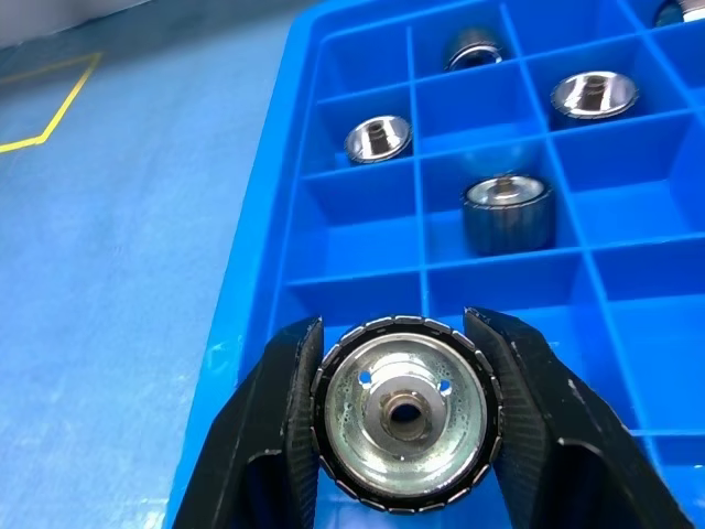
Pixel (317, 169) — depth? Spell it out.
twenty-one centimetres
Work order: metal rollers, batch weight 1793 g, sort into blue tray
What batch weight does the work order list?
1793 g
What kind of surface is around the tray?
It is a smooth blue surface with yellow line markings.
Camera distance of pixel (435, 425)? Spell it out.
nine centimetres
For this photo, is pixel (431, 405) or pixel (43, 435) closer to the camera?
pixel (431, 405)
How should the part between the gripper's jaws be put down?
Lower it gently into an empty compartment.
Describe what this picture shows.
A black gripper holds a round metal part with a hole in its center above a blue divided tray, where several similar cylindrical metal parts sit in separate compartments.
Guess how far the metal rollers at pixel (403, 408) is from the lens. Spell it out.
nine centimetres
